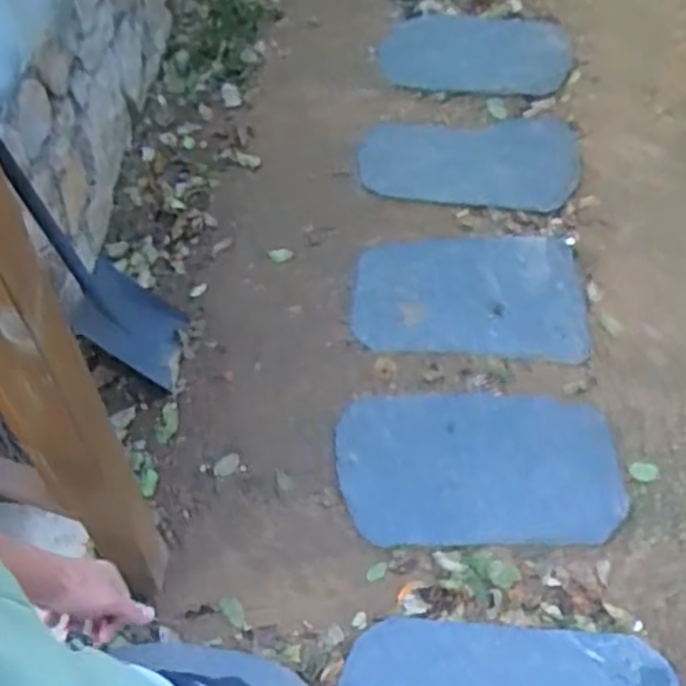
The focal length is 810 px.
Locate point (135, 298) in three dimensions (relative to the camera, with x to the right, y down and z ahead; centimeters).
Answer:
(-54.1, -11.2, 209.8)

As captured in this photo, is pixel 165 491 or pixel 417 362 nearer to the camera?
pixel 165 491

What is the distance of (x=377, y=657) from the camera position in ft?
4.920

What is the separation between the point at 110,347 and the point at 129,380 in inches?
5.10

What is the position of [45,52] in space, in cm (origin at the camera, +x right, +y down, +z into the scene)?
(-74.1, -71.4, 207.1)

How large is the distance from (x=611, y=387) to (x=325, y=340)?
72.1 cm

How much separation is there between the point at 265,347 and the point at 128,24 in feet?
4.127

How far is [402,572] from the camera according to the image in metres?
1.669

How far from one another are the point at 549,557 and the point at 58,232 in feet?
4.396

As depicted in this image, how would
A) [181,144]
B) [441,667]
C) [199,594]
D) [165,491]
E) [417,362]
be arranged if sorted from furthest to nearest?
[181,144], [417,362], [165,491], [199,594], [441,667]

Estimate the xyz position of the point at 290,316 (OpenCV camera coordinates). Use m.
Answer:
(-0.146, -0.068, 2.207)

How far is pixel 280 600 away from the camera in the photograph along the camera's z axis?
5.382ft

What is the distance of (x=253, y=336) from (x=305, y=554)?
2.219ft

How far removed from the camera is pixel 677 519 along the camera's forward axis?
176.2 centimetres

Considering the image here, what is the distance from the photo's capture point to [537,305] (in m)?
2.172

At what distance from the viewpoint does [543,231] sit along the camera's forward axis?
2342 mm

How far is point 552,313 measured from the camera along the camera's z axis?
215.3 cm

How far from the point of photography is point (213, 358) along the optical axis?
211.3 centimetres

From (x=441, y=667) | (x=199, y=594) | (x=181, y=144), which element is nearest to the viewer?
(x=441, y=667)

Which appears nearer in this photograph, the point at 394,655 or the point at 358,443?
the point at 394,655

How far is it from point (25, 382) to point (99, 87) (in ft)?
5.330

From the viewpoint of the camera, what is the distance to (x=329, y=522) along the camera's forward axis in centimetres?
175.7

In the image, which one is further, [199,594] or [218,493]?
[218,493]
